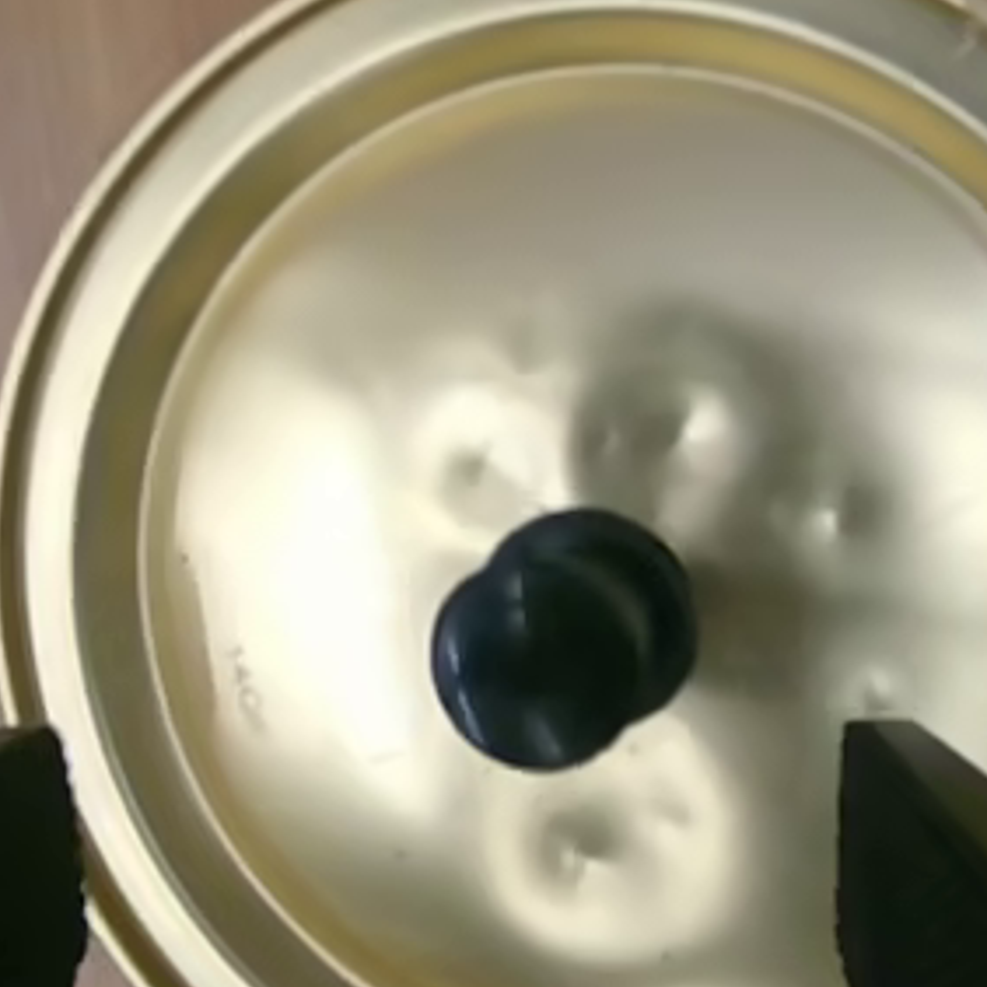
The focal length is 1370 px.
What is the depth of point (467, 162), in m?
0.178
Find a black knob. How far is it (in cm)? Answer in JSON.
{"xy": [565, 638], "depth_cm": 14.3}
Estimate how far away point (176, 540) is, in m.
0.191
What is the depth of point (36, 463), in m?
0.192
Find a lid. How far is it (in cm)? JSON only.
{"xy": [698, 239], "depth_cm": 17.0}
